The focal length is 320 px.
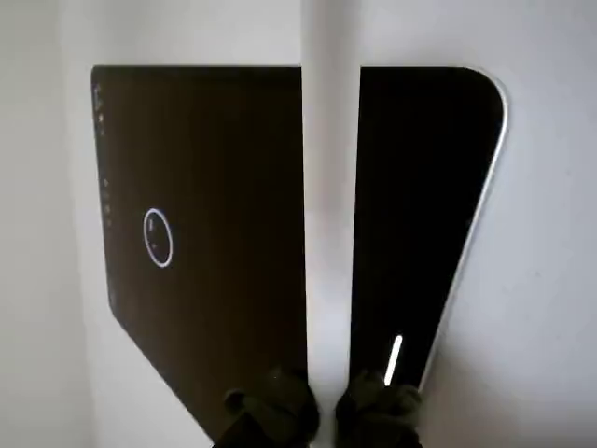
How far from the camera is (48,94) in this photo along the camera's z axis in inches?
11.90

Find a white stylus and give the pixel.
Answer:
(330, 188)

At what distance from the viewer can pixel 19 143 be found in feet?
1.01

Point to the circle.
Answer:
[158, 238]

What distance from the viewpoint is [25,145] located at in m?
0.31

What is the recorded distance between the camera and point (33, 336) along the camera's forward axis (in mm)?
367

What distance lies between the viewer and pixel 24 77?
0.29 metres

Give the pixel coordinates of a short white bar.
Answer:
(394, 360)

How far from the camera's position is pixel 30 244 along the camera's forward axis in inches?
13.34
